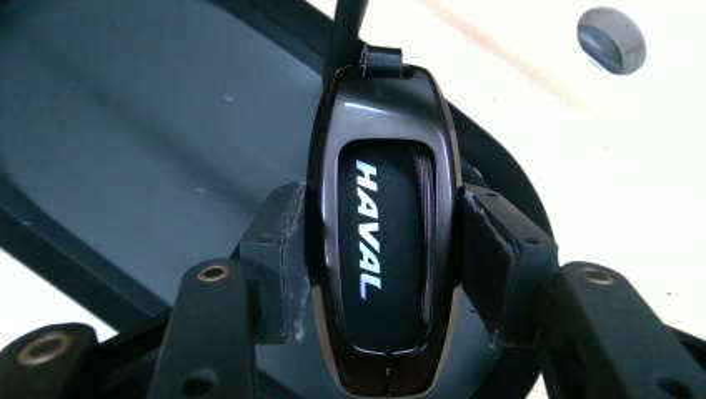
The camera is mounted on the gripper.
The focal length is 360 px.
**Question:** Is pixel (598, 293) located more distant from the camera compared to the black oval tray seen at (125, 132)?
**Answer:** nope

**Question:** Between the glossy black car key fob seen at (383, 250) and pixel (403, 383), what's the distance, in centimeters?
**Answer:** about 3.1 cm

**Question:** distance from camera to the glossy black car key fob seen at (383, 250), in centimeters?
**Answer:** about 8.5 cm

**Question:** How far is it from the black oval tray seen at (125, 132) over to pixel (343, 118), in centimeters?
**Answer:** about 13.3 cm

